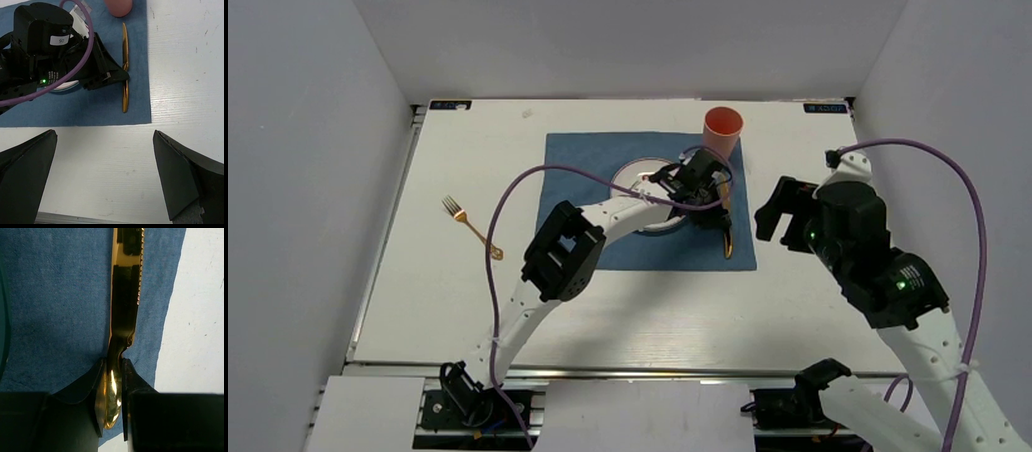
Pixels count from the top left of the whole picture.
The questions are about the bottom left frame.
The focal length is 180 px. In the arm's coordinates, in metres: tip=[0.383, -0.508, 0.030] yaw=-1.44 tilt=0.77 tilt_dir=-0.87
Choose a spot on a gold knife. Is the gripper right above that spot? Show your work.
Gold knife: at (125, 284)
Going straight down, the gripper lands at: (115, 362)
Offset right in the picture ≈ 0.005 m
Offset up in the picture ≈ 0.062 m
Picture right, in the arm's axes = (cos(yaw), sin(yaw)) = (cos(-1.44), sin(-1.44)) = (0.130, -0.991)
Picture up, in the arm's axes = (-sin(yaw), cos(yaw)) = (0.991, 0.130)
Move = offset right * picture right + offset up * picture up = 0.005 * (0.130, -0.991) + 0.062 * (0.991, 0.130) = (0.062, 0.003) m
Target = tip + move = (0.383, -0.508) + (0.062, 0.003) = (0.445, -0.505) m
Distance to move = sqrt(0.062^2 + 0.003^2) = 0.062 m
Lined up (within 0.02 m)? 0.062 >= 0.02, so no
